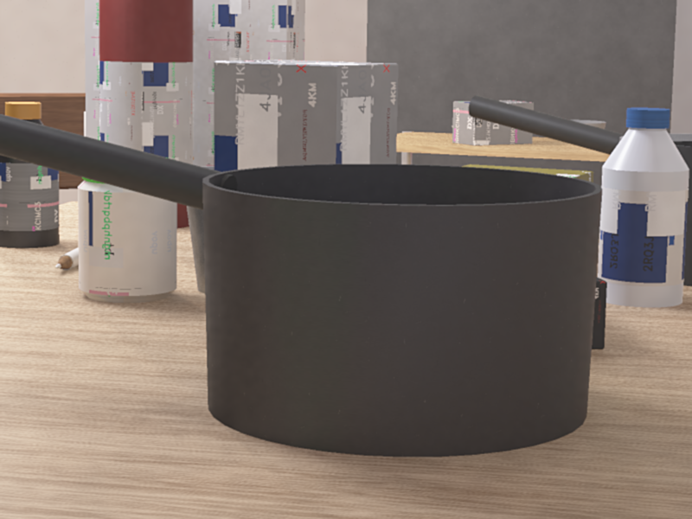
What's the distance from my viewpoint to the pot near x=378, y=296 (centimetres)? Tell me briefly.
From the viewpoint of this photo, the pot near x=378, y=296 is 67.8 centimeters away.

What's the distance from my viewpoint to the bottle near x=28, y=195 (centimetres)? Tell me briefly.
From the viewpoint of this photo, the bottle near x=28, y=195 is 129.0 centimeters away.

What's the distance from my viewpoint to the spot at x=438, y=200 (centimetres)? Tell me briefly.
From the viewpoint of this photo, the spot at x=438, y=200 is 86.3 centimeters away.

